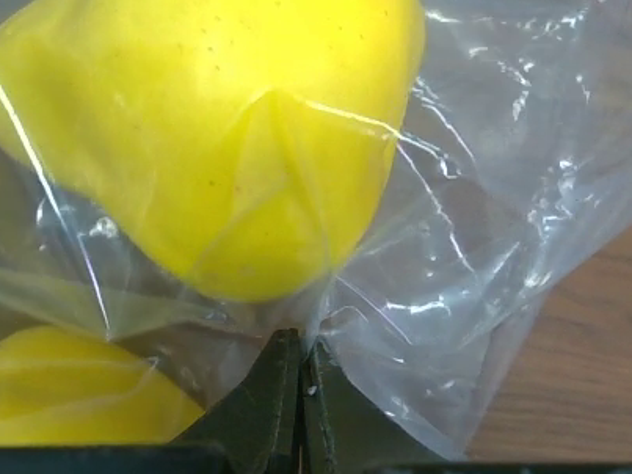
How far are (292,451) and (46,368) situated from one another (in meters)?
0.091

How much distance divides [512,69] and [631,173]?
49 mm

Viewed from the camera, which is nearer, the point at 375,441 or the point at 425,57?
the point at 375,441

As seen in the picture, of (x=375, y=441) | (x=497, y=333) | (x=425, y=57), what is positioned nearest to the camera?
(x=375, y=441)

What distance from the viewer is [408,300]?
177 mm

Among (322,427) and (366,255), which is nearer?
(322,427)

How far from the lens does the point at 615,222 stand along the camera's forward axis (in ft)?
0.609

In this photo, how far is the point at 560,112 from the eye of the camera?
0.172 m

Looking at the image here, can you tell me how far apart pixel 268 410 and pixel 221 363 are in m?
0.084

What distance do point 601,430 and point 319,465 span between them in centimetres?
17.0

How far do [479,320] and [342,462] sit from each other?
12.1cm

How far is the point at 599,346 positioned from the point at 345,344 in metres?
0.085

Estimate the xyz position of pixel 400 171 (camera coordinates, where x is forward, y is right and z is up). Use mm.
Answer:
(166, 22, 17)

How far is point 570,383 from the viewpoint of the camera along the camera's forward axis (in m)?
0.198

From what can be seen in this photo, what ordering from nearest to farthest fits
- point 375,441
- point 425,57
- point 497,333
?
point 375,441 < point 425,57 < point 497,333

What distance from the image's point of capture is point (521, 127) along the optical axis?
172 millimetres

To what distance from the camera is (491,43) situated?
16.6 centimetres

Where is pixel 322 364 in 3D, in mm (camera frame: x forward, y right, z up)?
(116, 1, -24)

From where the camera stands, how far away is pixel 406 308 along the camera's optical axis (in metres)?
0.177

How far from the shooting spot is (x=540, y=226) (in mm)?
179

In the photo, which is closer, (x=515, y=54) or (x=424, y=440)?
(x=515, y=54)

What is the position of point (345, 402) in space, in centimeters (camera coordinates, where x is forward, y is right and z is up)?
(9.7, 0.5, -2.6)

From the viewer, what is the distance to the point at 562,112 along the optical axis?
0.564ft
